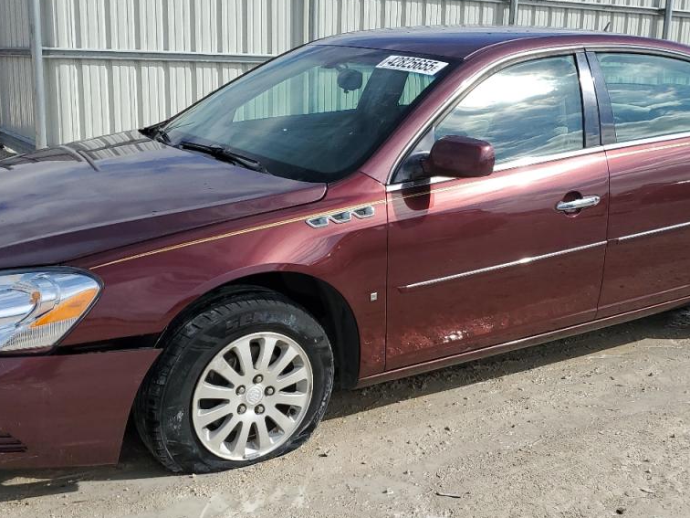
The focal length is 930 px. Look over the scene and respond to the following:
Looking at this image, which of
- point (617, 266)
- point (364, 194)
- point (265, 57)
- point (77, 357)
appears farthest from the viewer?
point (265, 57)

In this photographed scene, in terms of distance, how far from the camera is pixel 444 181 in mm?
3818

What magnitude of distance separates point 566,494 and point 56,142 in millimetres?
8985

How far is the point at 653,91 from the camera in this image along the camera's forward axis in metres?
4.63

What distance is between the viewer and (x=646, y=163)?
4428 millimetres

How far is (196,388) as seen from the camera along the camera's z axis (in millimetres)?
3325

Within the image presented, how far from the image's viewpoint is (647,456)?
12.5 ft

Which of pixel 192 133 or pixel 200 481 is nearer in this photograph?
pixel 200 481

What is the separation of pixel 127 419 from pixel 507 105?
6.94 feet

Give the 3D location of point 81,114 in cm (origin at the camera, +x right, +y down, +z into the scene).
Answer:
(-314, -172, 1116)

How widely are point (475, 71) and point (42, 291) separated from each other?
2.05 metres

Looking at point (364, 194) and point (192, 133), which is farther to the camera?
point (192, 133)

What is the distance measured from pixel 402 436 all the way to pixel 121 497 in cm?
121

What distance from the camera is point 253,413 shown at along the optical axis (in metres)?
3.51

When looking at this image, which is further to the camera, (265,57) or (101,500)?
(265,57)

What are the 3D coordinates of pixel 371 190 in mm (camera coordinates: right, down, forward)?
(106, -267, 3645)

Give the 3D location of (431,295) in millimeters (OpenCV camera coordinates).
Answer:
(356, 151, 3827)

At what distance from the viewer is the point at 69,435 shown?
10.4 ft

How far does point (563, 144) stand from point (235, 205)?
5.34ft

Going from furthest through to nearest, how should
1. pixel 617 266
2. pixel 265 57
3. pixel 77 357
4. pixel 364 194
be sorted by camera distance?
pixel 265 57, pixel 617 266, pixel 364 194, pixel 77 357

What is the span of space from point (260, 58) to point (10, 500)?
958cm

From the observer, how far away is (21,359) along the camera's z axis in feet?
9.88

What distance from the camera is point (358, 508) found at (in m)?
3.33
